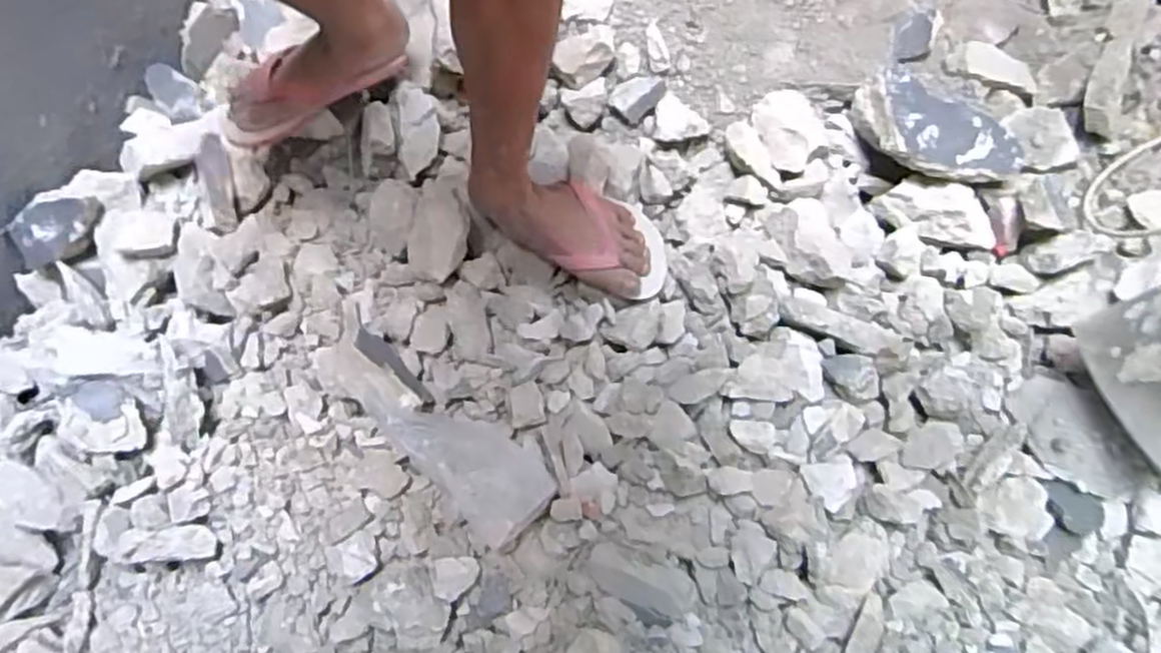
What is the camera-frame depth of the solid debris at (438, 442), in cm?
87.4
